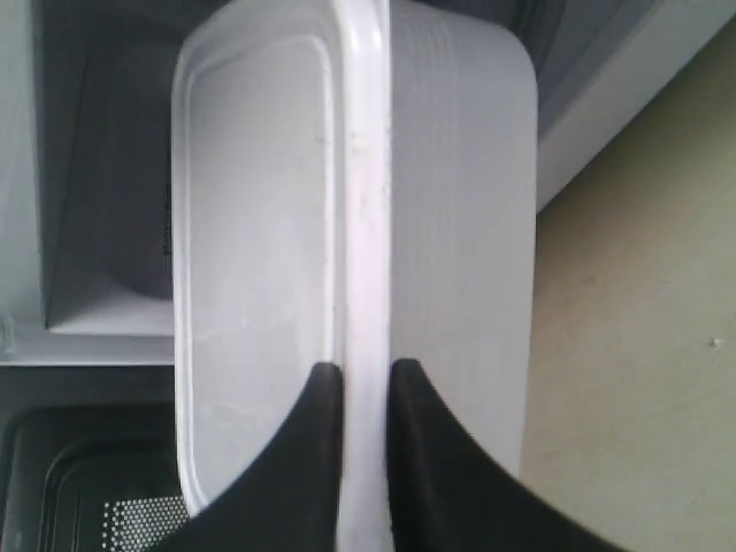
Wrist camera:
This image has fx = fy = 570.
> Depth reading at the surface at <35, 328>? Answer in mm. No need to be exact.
Approx. 283 mm.
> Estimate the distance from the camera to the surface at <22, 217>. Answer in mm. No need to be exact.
Approx. 221 mm.
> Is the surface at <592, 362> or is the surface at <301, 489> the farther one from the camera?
The surface at <592, 362>.
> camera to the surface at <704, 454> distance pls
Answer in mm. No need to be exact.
Approx. 210 mm.
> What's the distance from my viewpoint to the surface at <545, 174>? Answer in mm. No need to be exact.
Approx. 251 mm.
